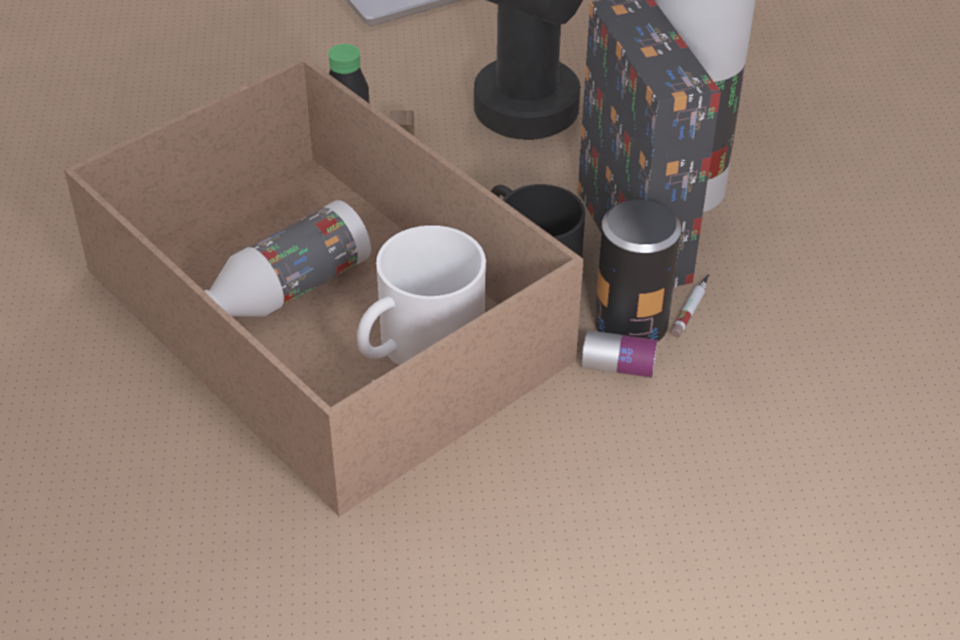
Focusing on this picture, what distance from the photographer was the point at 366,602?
1.121m

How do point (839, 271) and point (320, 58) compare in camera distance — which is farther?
point (320, 58)

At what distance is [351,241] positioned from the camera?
133.9cm

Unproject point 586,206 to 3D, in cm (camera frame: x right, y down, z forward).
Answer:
(10.3, -11.0, 144.7)

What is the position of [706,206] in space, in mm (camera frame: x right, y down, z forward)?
(219, -110, 1442)

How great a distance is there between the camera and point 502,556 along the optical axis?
1.151 m

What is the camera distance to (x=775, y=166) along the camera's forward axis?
1.496 metres

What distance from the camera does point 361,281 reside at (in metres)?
1.368

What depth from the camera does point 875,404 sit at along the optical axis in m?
1.267

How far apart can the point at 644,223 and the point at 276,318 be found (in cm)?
34.1

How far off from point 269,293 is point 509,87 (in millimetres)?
368

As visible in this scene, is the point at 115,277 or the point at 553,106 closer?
the point at 115,277

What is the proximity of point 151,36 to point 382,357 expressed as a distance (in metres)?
0.571

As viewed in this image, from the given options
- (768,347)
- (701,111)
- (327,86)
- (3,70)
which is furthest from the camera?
(3,70)

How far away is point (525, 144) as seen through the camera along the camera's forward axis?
4.986ft

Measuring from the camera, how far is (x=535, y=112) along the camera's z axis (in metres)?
1.501

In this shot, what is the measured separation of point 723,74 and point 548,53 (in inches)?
8.51

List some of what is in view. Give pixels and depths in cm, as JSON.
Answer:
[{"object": "can", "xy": [637, 269], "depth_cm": 124.1}, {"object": "pen", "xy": [689, 308], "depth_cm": 133.5}]
